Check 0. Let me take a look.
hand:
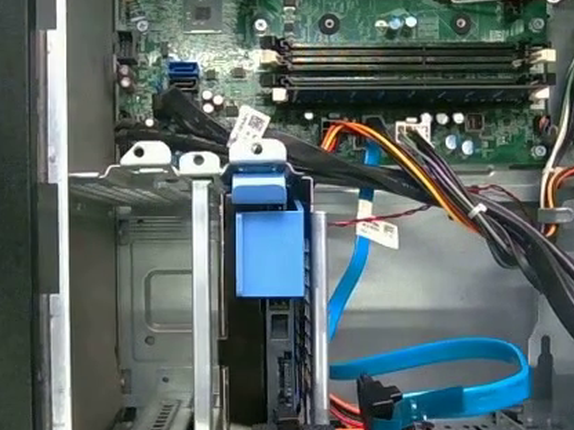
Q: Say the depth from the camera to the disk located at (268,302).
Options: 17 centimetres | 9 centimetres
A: 17 centimetres
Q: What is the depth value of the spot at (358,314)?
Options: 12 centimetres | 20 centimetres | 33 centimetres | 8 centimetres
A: 33 centimetres
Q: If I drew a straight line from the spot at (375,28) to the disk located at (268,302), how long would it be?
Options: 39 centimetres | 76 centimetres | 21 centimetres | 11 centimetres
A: 21 centimetres
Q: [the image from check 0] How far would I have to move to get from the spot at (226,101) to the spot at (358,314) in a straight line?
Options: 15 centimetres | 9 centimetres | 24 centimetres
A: 15 centimetres
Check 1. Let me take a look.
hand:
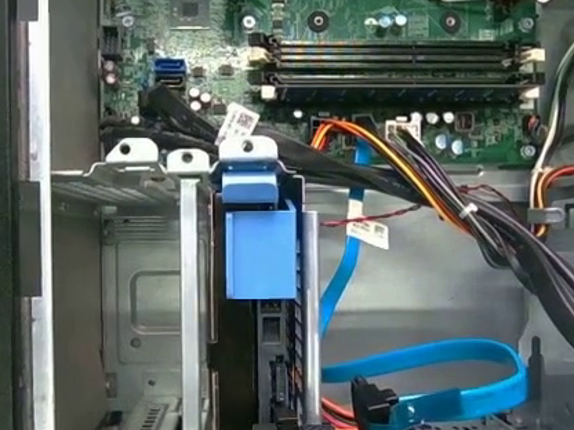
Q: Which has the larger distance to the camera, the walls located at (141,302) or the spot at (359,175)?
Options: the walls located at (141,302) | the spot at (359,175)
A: the walls located at (141,302)
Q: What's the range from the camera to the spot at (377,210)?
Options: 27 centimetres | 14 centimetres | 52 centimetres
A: 27 centimetres
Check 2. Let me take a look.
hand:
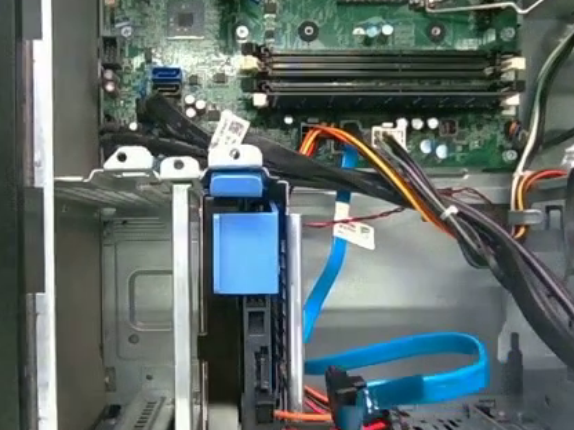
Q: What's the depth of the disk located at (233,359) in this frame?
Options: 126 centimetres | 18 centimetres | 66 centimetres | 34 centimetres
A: 18 centimetres
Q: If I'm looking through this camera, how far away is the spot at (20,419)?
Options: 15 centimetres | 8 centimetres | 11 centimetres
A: 15 centimetres
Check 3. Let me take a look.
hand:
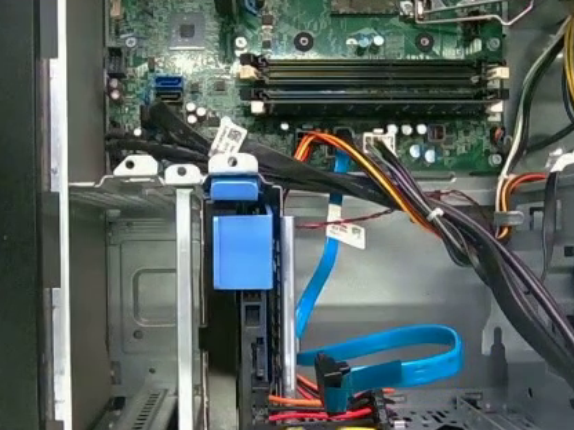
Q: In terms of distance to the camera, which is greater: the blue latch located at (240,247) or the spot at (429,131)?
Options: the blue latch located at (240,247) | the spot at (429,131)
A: the spot at (429,131)
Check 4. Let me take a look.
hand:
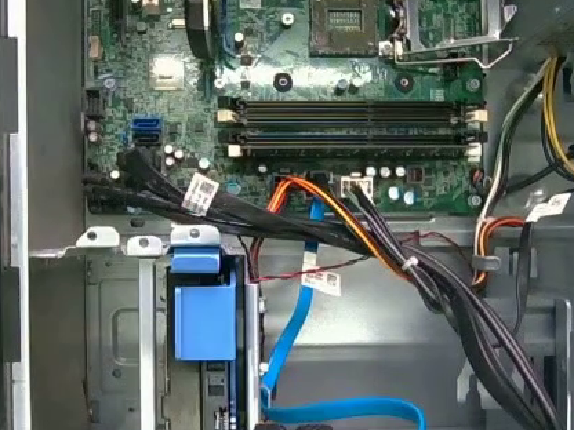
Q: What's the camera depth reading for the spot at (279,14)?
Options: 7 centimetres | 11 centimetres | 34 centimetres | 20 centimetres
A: 34 centimetres
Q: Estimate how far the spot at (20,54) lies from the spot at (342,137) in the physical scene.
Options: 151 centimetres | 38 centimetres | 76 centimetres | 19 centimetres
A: 19 centimetres
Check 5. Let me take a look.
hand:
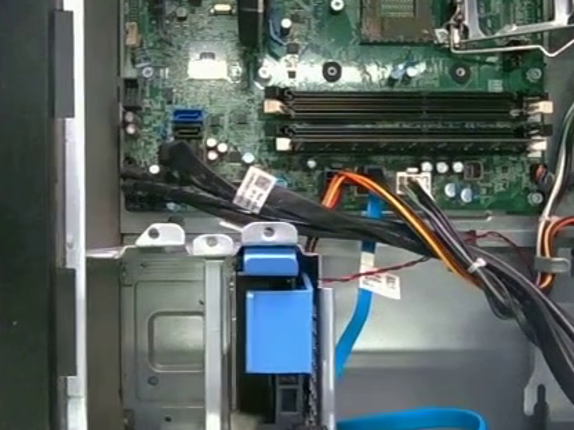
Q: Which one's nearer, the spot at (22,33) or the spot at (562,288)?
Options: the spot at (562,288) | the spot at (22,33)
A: the spot at (22,33)
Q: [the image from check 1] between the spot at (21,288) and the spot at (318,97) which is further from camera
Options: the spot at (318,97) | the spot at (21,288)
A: the spot at (318,97)
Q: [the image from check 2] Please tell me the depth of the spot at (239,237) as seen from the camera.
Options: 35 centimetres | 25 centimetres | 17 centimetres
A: 17 centimetres
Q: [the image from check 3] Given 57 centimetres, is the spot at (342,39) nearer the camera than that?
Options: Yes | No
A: Yes
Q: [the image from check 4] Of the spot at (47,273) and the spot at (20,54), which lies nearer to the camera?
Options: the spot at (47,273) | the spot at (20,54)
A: the spot at (20,54)
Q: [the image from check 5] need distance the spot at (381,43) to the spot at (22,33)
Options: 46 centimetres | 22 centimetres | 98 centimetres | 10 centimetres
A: 22 centimetres
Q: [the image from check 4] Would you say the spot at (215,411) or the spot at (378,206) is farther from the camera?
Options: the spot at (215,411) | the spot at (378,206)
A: the spot at (378,206)
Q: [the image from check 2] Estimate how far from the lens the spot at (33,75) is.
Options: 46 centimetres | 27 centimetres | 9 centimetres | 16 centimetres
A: 16 centimetres
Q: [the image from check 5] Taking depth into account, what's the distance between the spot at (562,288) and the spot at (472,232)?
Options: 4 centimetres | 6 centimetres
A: 6 centimetres
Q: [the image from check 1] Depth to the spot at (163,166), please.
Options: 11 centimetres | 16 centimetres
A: 16 centimetres
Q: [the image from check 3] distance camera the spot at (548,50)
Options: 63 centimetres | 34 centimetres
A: 34 centimetres
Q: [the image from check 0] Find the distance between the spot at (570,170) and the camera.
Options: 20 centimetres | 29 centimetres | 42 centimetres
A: 29 centimetres
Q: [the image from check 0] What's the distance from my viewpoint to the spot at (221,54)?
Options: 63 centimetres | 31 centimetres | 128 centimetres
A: 31 centimetres
